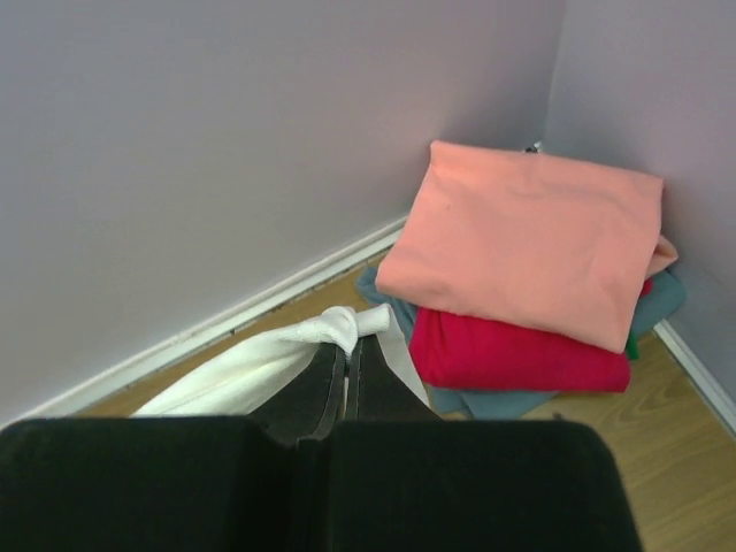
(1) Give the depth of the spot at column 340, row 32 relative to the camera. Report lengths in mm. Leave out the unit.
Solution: 347
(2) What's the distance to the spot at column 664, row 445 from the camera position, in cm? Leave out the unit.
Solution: 44.6
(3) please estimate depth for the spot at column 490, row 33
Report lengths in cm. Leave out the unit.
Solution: 41.1
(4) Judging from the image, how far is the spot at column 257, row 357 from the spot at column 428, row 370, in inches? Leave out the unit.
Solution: 13.1
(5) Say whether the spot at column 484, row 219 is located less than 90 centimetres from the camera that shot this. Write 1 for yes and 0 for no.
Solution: 1
